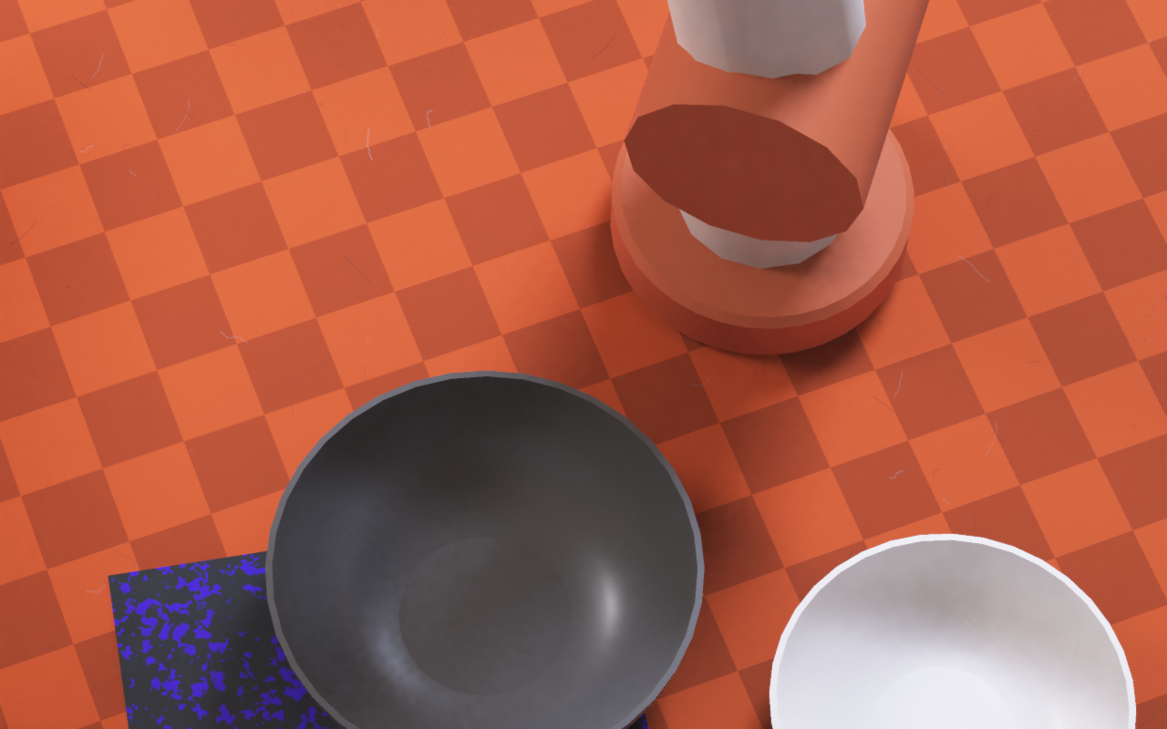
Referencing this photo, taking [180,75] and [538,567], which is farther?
[180,75]

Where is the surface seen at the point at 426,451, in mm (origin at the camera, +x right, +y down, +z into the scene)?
(-72, 40, 1744)

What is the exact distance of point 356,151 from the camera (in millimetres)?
1843

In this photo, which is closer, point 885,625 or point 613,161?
point 885,625

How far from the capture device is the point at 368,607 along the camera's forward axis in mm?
1728

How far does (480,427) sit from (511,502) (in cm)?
3.8

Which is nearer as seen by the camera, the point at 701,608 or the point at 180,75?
the point at 701,608

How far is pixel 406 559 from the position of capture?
1740 millimetres

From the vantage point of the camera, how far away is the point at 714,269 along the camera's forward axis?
177.8cm

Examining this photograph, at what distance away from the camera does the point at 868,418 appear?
70.24 inches

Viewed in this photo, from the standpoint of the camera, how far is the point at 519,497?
1.751 metres

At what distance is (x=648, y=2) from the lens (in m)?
1.884

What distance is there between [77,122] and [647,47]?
0.281m

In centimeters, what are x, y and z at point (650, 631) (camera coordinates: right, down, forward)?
(3.0, 12.0, 170.9)

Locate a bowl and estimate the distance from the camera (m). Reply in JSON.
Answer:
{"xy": [484, 560], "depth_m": 1.742}

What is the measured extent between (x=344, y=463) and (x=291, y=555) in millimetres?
51

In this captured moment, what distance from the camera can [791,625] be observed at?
1688 mm

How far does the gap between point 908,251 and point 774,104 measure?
22.1 centimetres
